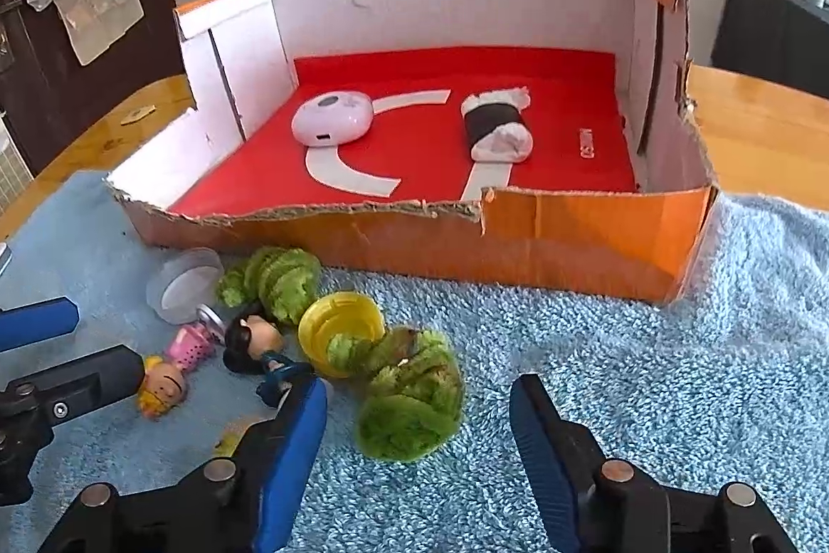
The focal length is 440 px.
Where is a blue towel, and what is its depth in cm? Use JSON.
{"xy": [783, 356], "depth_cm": 12.0}
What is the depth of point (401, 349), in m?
0.126
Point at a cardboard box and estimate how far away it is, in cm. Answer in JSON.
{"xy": [574, 3], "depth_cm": 24.3}
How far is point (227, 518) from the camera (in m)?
0.062
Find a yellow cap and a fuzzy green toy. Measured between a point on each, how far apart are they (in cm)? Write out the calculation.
Yellow cap: at (345, 311), depth ≈ 16.0 cm
Fuzzy green toy: at (412, 408), depth ≈ 11.4 cm
Gap in the image plane ≈ 3.3 cm
Depth gap = 16.0 - 11.4 = 4.6 cm
Straight-line distance = sqrt(gap in the image plane^2 + depth gap^2) = sqrt(3.3^2 + 4.6^2) = 5.7 cm
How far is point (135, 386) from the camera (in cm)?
13.1
